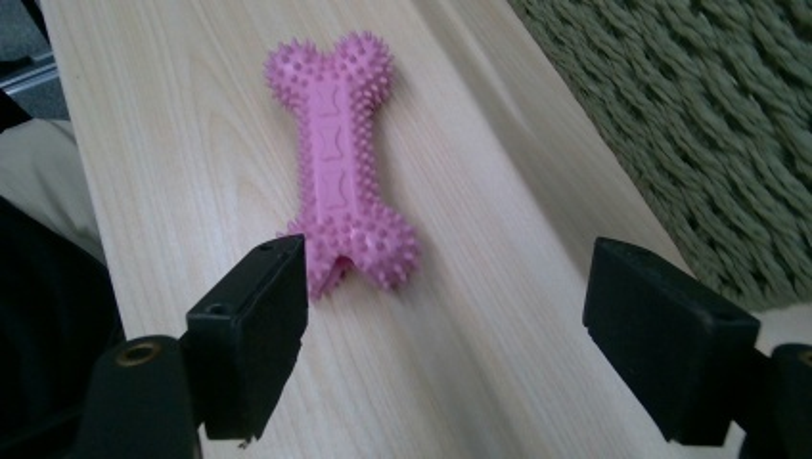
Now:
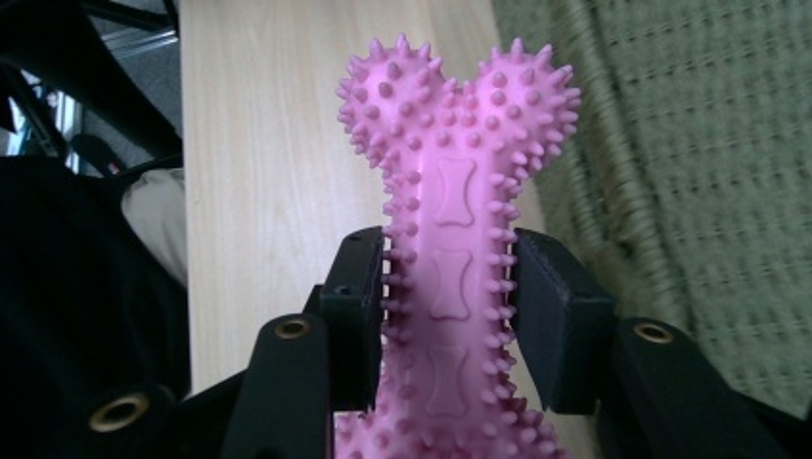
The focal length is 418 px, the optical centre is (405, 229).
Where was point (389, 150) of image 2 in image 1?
moved
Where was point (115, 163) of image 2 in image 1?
out of view
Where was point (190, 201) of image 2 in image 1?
[68, 79]
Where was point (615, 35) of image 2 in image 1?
out of view
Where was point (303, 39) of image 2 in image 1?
out of view
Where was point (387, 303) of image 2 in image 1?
on the gripper
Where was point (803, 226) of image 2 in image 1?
out of view
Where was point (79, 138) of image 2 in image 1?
out of view
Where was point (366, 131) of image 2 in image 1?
moved
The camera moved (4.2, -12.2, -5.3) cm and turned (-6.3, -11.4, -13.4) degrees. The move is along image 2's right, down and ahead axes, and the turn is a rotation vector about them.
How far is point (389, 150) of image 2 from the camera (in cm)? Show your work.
In image 1: it moved, so can't triangulate
Depth ≈ 8.1 cm
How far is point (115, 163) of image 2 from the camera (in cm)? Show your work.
In image 1: out of view, so can't triangulate
Depth ≈ 115.6 cm
